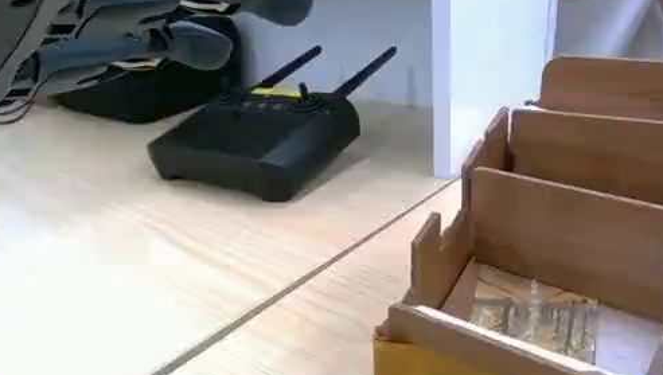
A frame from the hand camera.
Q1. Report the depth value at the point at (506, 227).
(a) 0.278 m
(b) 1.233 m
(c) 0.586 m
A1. a

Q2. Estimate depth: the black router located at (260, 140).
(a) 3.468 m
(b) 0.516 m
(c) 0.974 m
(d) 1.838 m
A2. b

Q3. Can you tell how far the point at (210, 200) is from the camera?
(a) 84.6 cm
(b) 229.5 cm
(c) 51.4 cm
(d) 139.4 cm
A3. c

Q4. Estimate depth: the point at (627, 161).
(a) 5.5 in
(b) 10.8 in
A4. b

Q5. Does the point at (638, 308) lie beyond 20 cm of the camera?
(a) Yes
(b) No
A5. a

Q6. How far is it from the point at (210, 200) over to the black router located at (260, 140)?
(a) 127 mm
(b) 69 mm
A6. b

